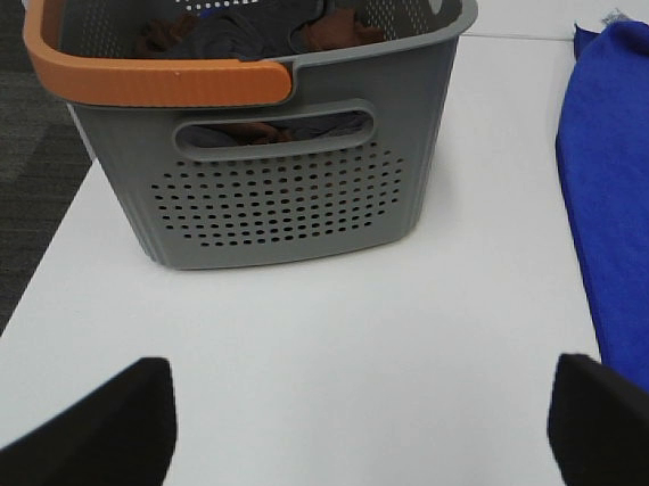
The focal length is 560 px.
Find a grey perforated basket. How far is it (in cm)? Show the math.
Pixel: (241, 205)
Edge pixels: (127, 215), (446, 90)
Span in the image = sqrt((446 - 127)**2 + (215 - 90)**2) = 343 px
Real span ~ 23.5 cm
Depth = focal length * real span / span in the image = 560 * 23.5 / 343 = 38.4 cm
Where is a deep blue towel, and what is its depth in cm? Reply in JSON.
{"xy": [643, 125], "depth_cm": 57.8}
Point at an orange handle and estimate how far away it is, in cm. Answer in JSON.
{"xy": [89, 80], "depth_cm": 29.2}
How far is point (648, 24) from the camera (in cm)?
71.0
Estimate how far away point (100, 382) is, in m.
0.39
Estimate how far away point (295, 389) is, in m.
0.39
